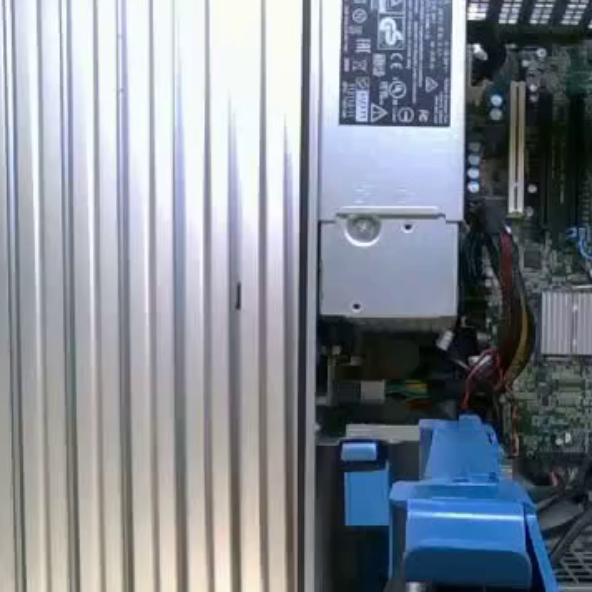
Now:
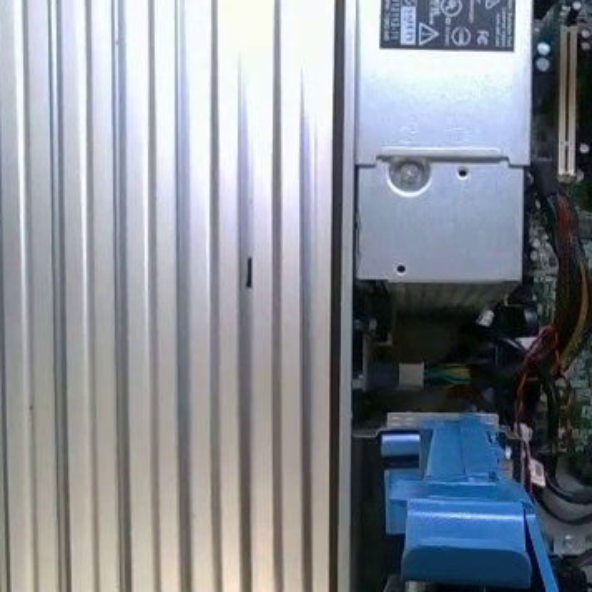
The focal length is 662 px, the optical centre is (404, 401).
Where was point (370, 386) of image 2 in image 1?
[334, 402]
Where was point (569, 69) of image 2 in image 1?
[518, 119]
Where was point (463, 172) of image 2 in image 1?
[408, 226]
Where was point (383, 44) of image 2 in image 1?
[341, 121]
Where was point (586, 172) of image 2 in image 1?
[535, 208]
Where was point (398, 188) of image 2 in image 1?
[354, 239]
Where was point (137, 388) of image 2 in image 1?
[138, 400]
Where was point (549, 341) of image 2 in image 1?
[494, 361]
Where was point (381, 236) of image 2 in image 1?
[340, 280]
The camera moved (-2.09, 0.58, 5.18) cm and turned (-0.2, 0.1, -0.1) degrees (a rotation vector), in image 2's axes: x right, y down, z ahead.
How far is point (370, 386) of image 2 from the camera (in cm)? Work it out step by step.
In image 1: (334, 402)
Lens distortion: small
Corrected for the turn = (334, 402) rotated by (0.2, -0.1, 0.1) degrees = (333, 400)
Disparity in x = 333 − 370 = -37 px
Pixels from centre = 333 − 404 = -71 px
Depth = (focal length × move right − pixels from centre × move ahead) ÷ disparity = (662 × (-2.09) − (-71) × 5.18) ÷ (-37) = (-1383.58 − (-367.78)) ÷ (-37) = -1015.8 ÷ (-37) = 27.5 cm
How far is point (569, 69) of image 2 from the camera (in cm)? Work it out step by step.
In image 1: (518, 119)
Lens distortion: small
Corrected for the turn = (518, 119) rotated by (0.2, -0.1, 0.1) degrees = (517, 117)
Disparity in x = 517 − 569 = -52 px
Pixels from centre = 517 − 404 = 113 px
Depth = (focal length × move right − pixels from centre × move ahead) ÷ disparity = (662 × (-2.09) − 113 × 5.18) ÷ (-52) = (-1383.58 − 585.34) ÷ (-52) = -1968.92 ÷ (-52) = 37.9 cm
